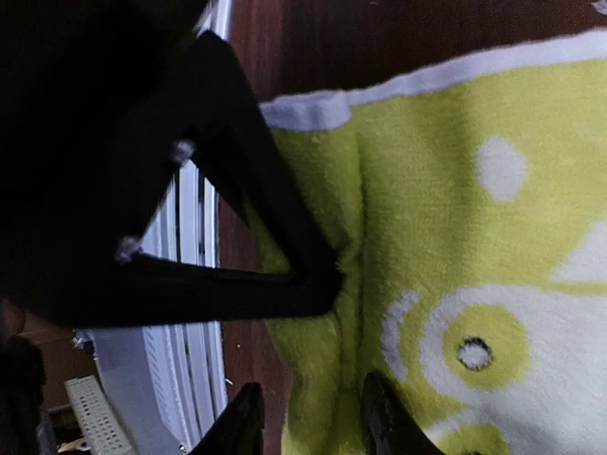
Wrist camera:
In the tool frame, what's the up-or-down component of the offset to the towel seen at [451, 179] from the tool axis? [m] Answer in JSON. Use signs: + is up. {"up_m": 0.069}
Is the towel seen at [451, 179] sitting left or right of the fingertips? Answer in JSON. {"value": "right"}
